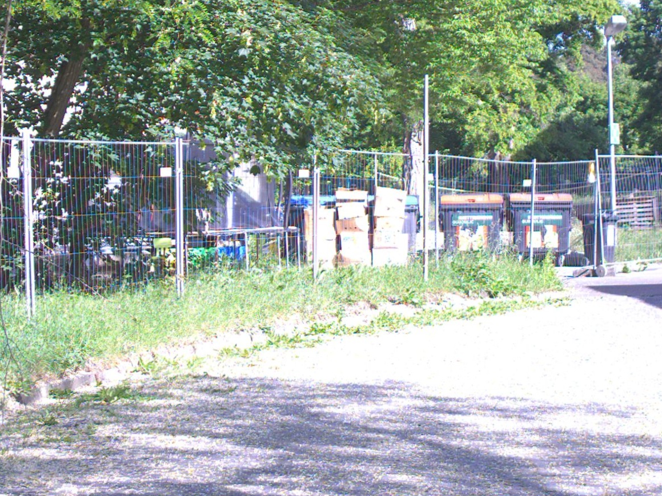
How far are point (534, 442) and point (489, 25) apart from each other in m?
27.8

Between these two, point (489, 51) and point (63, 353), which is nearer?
point (63, 353)

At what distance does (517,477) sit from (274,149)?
11.2 metres

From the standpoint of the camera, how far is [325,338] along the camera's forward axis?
19163 millimetres

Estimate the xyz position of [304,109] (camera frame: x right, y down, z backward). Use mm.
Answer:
(-285, -1473, -20993)

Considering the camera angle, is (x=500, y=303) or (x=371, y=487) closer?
(x=371, y=487)

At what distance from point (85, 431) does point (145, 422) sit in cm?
52

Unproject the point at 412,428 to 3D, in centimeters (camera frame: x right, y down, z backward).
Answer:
(51, 112, -1229)

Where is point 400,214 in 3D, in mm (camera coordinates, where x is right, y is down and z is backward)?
(1360, -652, -38214)

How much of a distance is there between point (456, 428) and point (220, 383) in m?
3.23

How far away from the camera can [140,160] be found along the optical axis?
21707 millimetres

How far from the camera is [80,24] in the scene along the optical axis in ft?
73.7

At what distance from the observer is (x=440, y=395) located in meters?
14.0

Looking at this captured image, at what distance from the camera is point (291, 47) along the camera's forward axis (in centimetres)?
2157

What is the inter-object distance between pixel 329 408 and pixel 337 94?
1220cm

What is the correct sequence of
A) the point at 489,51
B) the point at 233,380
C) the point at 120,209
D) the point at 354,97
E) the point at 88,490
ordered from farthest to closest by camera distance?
the point at 489,51, the point at 120,209, the point at 354,97, the point at 233,380, the point at 88,490

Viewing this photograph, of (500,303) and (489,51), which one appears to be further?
(489,51)

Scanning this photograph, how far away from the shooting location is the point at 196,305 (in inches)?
764

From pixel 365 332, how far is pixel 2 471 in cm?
991

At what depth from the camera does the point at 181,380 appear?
15.3 meters

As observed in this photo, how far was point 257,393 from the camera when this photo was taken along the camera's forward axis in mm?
14249

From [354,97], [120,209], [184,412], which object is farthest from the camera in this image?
[120,209]

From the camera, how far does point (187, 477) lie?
10.2 metres
